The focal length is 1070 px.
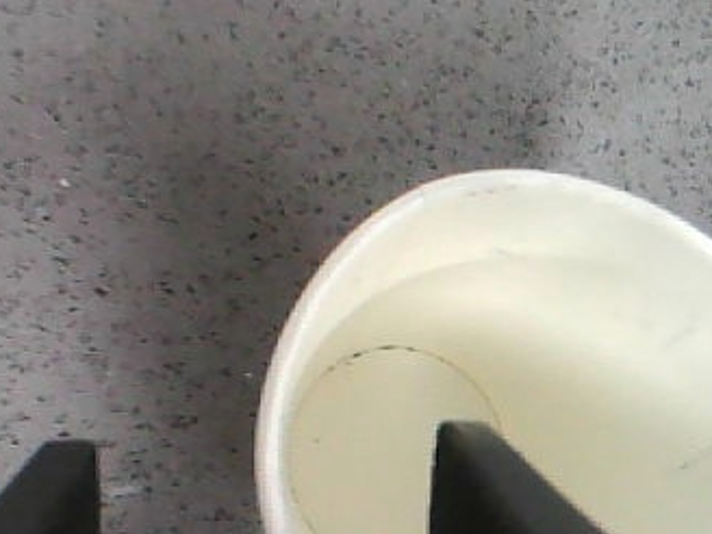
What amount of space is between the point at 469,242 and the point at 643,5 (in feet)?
0.502

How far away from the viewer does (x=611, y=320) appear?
20.1cm

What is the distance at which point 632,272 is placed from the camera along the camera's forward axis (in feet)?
0.616

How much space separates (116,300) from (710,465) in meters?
0.157

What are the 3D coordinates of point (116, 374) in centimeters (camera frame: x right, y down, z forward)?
(-6.3, 2.9, 28.1)

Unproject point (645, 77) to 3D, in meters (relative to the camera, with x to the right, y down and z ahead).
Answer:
(0.081, -0.054, 0.314)

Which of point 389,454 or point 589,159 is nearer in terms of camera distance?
point 389,454

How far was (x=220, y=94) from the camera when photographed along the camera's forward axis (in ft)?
0.980

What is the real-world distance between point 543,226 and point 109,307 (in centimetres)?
13.9

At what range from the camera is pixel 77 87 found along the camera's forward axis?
11.53 inches

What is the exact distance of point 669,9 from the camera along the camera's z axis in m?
0.318

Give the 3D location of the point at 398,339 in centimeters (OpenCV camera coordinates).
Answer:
(1.0, 1.8, 26.8)

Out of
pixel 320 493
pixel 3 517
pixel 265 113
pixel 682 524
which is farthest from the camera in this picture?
pixel 265 113

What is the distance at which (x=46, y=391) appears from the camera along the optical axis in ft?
0.910

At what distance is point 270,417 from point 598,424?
0.081 m

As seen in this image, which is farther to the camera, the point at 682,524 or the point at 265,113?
the point at 265,113

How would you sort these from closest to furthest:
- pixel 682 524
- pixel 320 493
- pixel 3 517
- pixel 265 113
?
pixel 3 517 → pixel 682 524 → pixel 320 493 → pixel 265 113

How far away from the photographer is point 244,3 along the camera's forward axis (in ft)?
0.995

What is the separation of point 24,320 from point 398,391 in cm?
10.0

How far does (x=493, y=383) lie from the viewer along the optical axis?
0.859 ft

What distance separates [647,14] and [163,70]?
139mm

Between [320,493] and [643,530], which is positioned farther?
[320,493]

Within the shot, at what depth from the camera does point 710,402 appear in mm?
190
